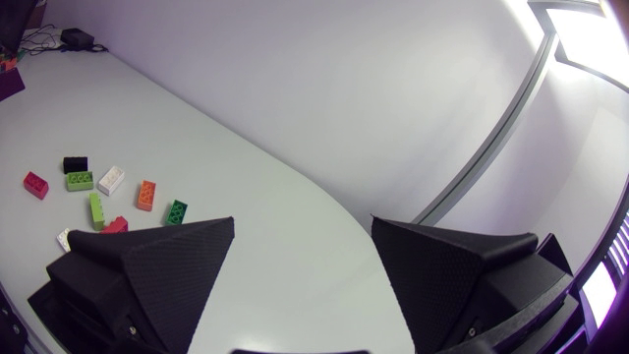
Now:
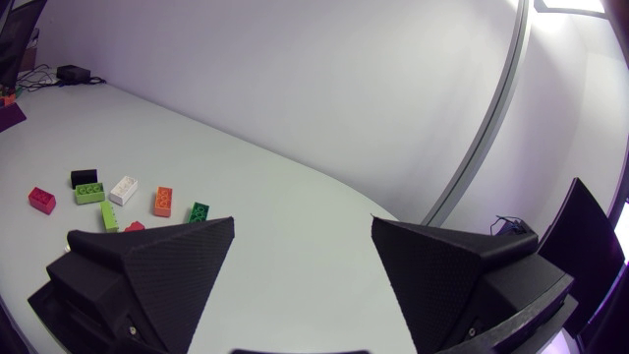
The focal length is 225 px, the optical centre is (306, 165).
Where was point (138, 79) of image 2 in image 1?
[139, 54]
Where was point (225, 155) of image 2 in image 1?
[212, 148]
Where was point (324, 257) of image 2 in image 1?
[288, 265]
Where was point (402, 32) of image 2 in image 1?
[411, 51]
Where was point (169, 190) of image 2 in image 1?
[153, 184]
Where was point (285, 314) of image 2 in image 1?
[243, 315]
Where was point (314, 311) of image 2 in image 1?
[268, 315]
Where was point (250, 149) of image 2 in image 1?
[238, 143]
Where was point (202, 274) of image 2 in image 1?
on the gripper
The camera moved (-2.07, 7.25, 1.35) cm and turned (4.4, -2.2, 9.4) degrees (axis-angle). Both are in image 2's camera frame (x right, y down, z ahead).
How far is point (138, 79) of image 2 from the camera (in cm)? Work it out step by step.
Same point in image 1: (139, 54)
Lens distortion: too large to triangulate
Depth by eye ≈ 72.2 cm
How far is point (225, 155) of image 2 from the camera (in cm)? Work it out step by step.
Same point in image 1: (212, 148)
Lens distortion: small
With the camera's turn undone = (212, 148) rotated by (-4.4, 2.2, -9.4) degrees = (222, 180)
Shift in y = 180 - 155 = 25 px
Pixels from centre = 180 - 165 = 15 px
Depth = (focal length * move down - pixels from centre * move ahead) / shift = (225 * 7.25 - 15 * 1.35) / 25 = (1631.25 - 20.25) / 25 = 1611 / 25 = 64.4 cm
